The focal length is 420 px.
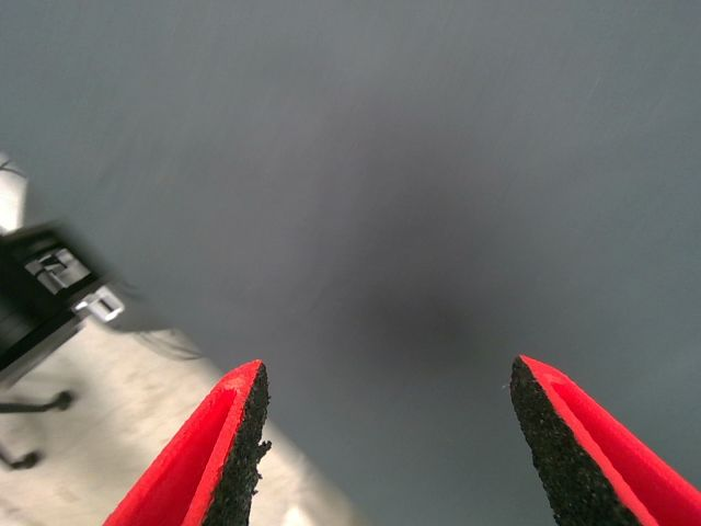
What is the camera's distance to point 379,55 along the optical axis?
178 millimetres

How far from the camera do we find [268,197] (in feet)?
0.680

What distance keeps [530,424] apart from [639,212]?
157 millimetres

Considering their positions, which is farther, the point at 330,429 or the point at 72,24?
the point at 330,429

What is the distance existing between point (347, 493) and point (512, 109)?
25.7 centimetres

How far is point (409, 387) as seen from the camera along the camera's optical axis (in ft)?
0.807

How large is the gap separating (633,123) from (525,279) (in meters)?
0.082

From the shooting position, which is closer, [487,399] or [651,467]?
[651,467]

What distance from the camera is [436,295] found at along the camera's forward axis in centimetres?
22.0

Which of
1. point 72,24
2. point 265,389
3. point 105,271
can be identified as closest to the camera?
point 265,389

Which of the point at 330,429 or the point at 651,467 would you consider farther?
the point at 330,429

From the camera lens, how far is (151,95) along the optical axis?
0.193 metres

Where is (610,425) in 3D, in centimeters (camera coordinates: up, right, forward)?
(-2.6, 4.3, 7.0)

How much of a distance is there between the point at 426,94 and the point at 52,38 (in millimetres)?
170

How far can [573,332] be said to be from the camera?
0.722ft

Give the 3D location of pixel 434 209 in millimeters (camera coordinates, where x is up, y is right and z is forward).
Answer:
(29, 38, 201)

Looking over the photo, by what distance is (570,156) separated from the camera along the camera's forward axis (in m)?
0.186

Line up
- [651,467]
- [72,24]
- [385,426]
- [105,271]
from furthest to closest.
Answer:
[385,426] > [105,271] > [72,24] > [651,467]

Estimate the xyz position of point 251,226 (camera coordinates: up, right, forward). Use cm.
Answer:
(2.3, -5.2, 21.5)

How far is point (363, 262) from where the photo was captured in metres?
0.216

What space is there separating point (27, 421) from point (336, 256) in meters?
1.555

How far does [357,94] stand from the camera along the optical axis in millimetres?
185

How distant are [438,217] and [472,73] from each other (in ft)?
0.209
